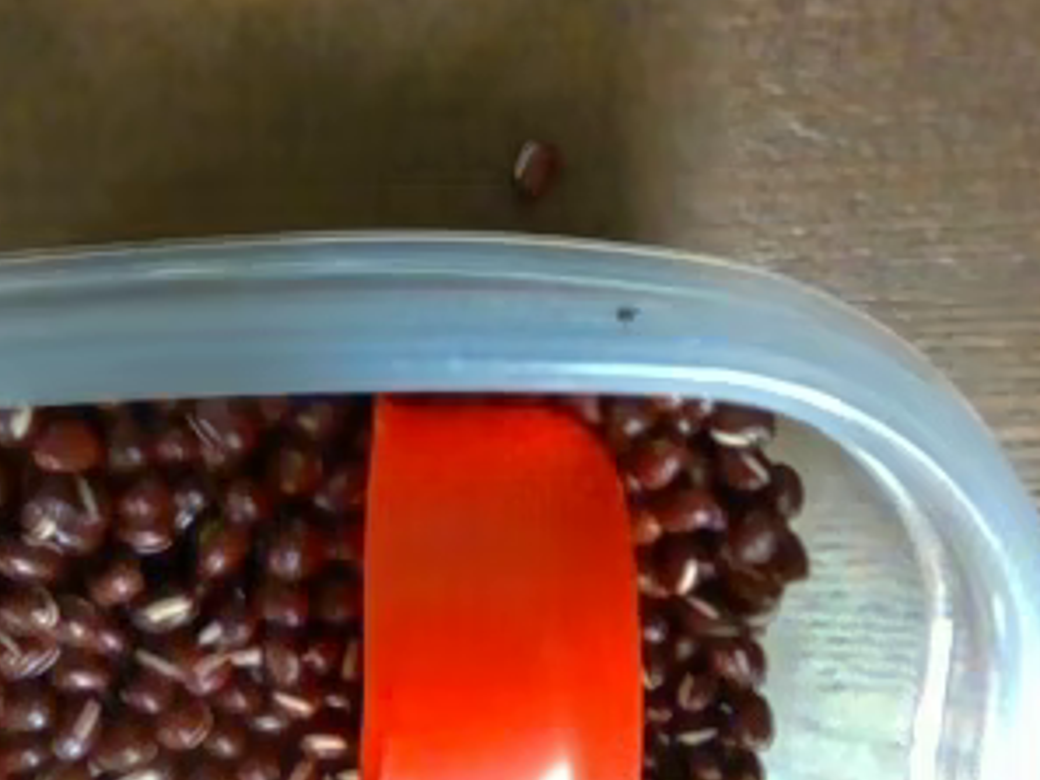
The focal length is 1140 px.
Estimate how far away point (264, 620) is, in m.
0.126
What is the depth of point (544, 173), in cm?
15.9
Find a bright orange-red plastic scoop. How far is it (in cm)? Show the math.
Position in the image: (498, 554)
Opposite edges: (365, 645), (639, 645)
Apparent size = 639 - 365 = 274 px
Actual size ~ 2.8 cm
Depth = focal length * actual size / apparent size = 1140 * 2.8 / 274 = 11.6 cm
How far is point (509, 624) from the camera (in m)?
0.112
